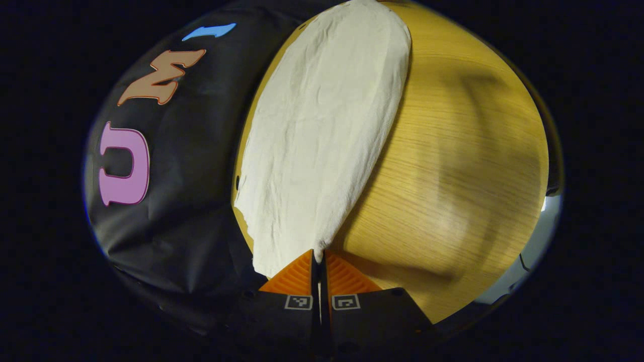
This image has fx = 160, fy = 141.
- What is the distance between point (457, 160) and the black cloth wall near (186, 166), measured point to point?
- 627 mm
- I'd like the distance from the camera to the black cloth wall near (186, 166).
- 398 mm
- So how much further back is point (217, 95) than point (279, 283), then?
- 318 mm
